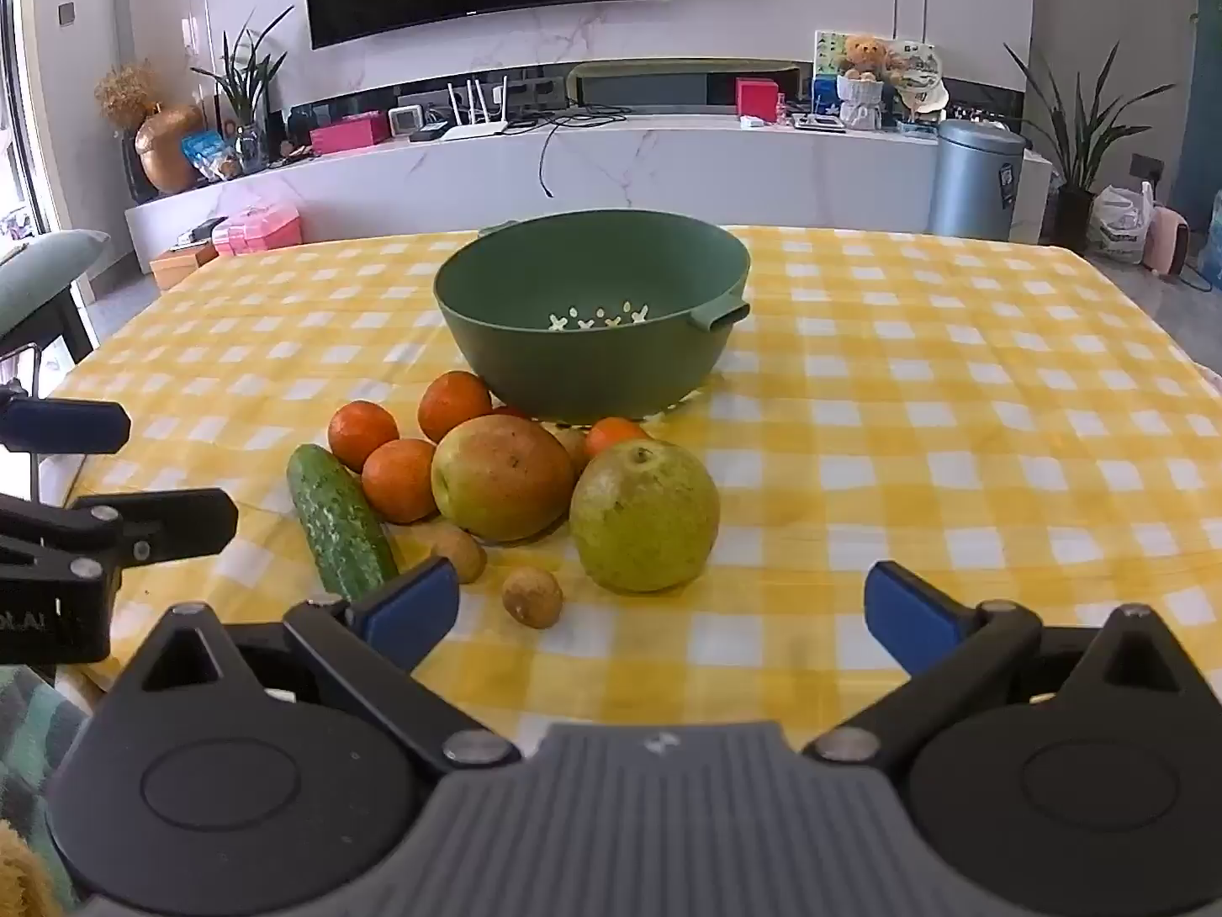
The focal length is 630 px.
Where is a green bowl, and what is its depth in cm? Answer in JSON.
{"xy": [558, 305], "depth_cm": 47.5}
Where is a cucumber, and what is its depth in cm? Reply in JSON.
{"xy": [343, 533], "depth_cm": 25.5}
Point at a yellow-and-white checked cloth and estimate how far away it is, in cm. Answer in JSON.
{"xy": [969, 412], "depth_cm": 37.6}
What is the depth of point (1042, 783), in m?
0.045
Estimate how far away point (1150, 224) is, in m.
1.606
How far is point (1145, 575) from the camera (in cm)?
25.5
